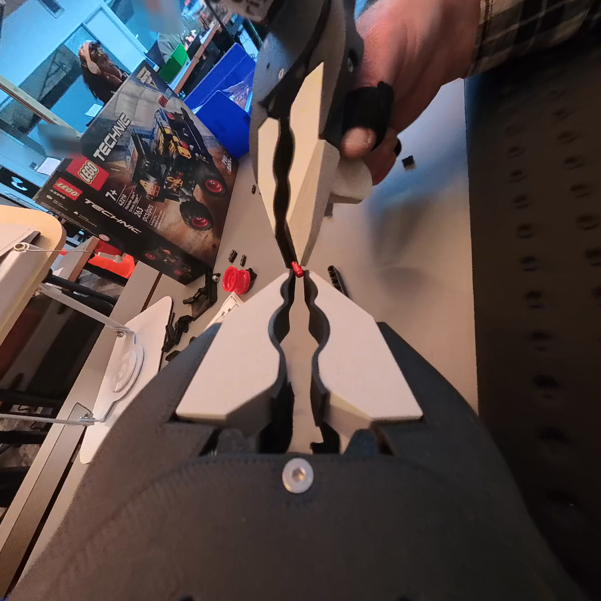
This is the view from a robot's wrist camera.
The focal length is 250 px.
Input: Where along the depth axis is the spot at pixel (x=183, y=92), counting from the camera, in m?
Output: Its depth is about 2.013 m.
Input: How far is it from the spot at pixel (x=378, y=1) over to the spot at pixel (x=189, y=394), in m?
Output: Somewhere around 0.236 m.
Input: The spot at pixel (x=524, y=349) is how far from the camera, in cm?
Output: Depth: 12.3 cm.
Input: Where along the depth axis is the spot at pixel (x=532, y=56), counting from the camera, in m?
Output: 0.190 m or so.
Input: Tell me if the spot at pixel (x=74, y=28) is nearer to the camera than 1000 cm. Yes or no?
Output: yes
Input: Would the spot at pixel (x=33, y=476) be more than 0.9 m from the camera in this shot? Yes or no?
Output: no
